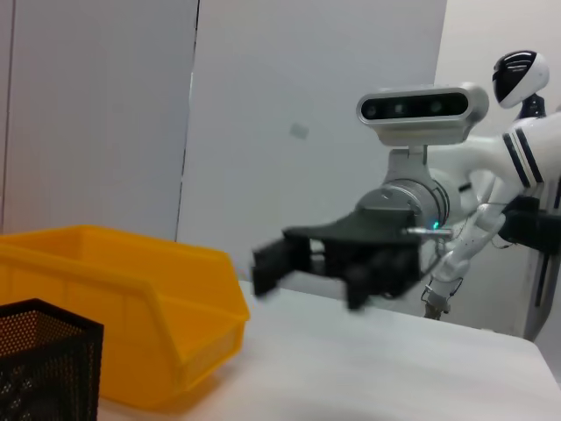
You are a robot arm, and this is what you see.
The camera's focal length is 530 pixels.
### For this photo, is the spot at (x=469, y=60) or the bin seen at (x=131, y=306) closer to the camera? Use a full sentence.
Of the spot at (x=469, y=60) and the bin seen at (x=131, y=306), nearest the camera position is the bin seen at (x=131, y=306).

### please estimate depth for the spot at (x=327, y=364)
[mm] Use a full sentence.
The camera is separated from the spot at (x=327, y=364) by 618 mm.

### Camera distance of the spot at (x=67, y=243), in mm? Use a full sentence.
The spot at (x=67, y=243) sits 591 mm from the camera.

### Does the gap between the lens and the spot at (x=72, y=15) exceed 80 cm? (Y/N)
N.

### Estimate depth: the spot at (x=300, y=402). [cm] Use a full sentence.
The z-distance from the camera to the spot at (x=300, y=402) is 52.1 cm.

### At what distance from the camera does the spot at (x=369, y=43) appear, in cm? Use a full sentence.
From the viewpoint of this photo, the spot at (x=369, y=43) is 86.3 cm away.

